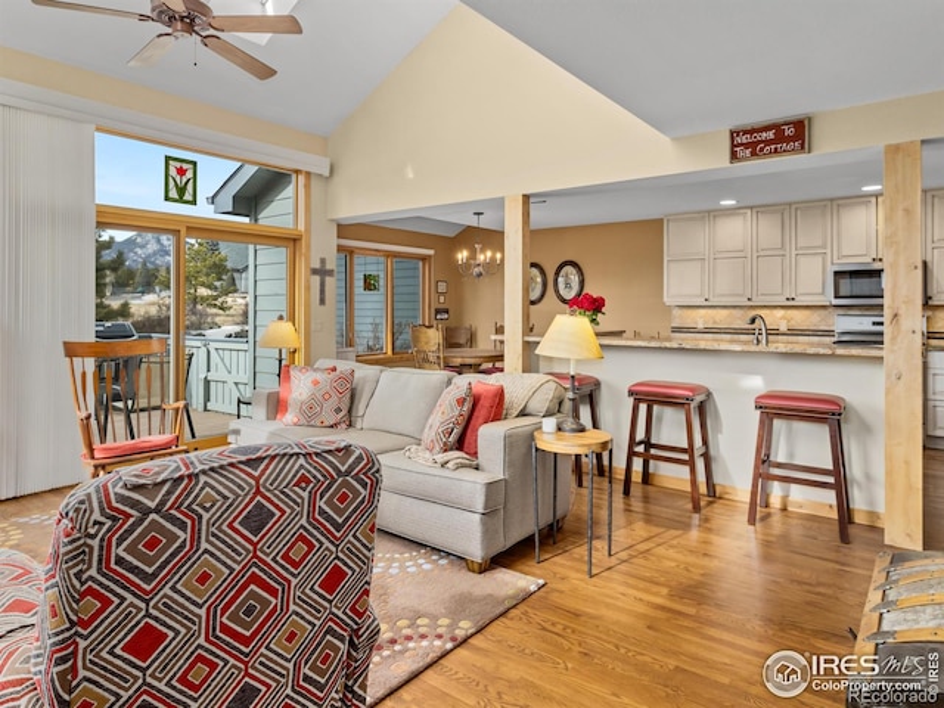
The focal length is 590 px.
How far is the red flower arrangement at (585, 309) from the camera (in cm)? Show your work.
Endpoints: (572, 297), (604, 314)
Actual size ~ 22.2 cm
Size in the image = sqrt((604 - 572)**2 + (314 - 297)**2) = 36 px
Depth = focal length * actual size / size in the image = 590 * 22.2 / 36 = 363.8 cm
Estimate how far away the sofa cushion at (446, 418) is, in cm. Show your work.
Endpoints: (465, 381), (433, 454)
Actual size ~ 43.6 cm
Size in the image = sqrt((465 - 433)**2 + (454 - 381)**2) = 80 px
Depth = focal length * actual size / size in the image = 590 * 43.6 / 80 = 321.6 cm
